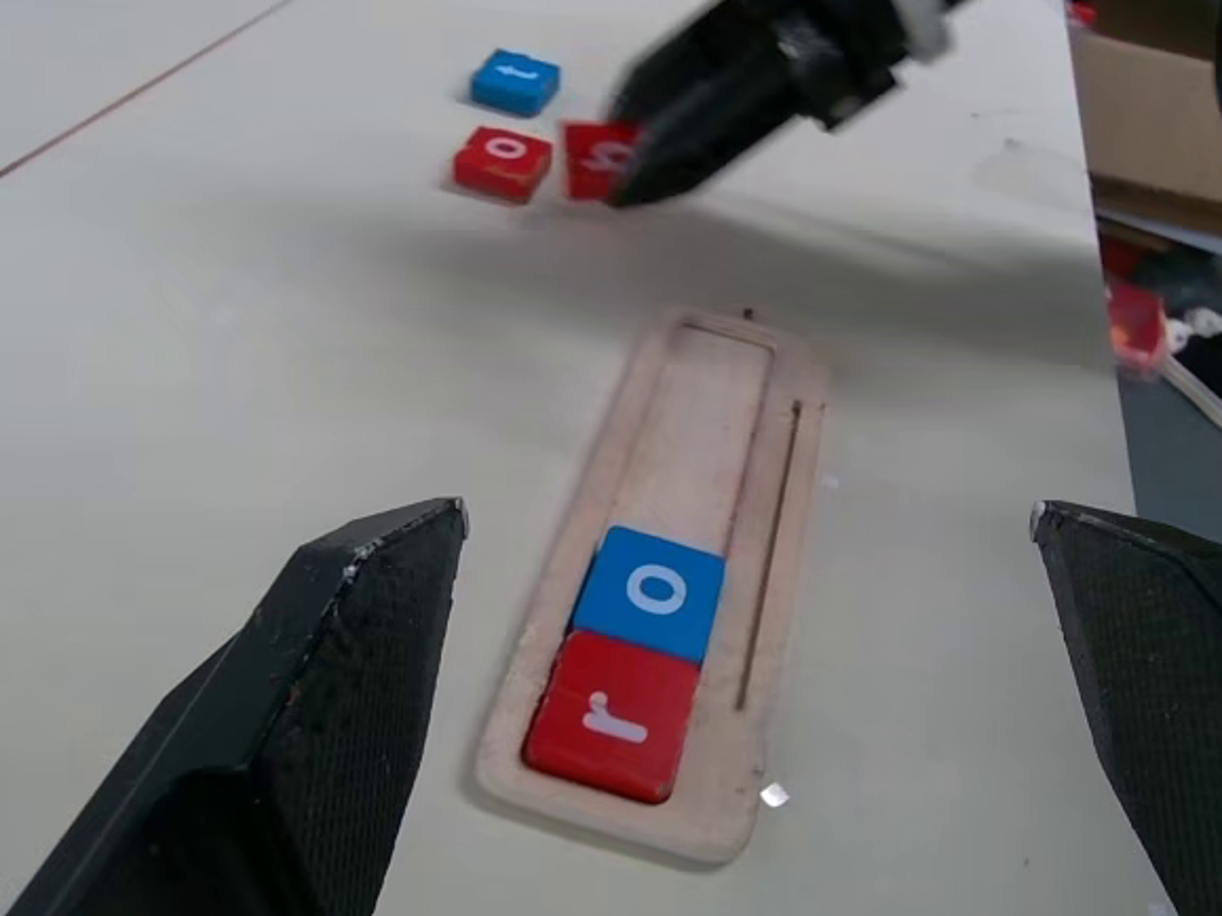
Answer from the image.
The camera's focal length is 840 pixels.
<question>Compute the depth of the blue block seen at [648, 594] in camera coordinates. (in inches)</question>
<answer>That's 7.7 inches.</answer>
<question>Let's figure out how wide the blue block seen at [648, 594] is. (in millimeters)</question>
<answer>I'd estimate 31 millimeters.</answer>
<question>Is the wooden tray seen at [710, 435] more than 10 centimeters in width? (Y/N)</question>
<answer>N.</answer>
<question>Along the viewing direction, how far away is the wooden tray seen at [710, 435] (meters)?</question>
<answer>Roughly 0.238 meters.</answer>
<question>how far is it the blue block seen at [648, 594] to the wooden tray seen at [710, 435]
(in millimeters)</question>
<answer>They're about 60 millimeters apart.</answer>
